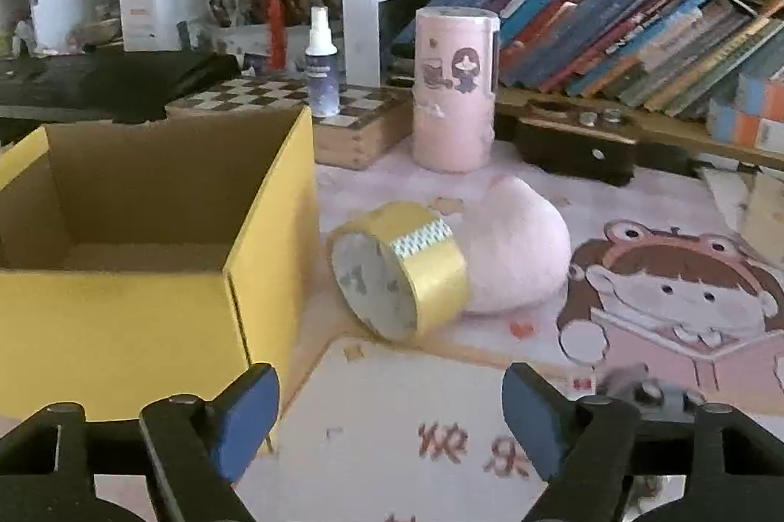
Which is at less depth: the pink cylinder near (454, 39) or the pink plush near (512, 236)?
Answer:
the pink plush
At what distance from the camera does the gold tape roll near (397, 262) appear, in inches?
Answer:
12.4 inches
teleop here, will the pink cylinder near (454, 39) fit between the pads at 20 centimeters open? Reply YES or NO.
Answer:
YES
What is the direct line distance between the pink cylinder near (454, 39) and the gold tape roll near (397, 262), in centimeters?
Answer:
29.3 centimeters
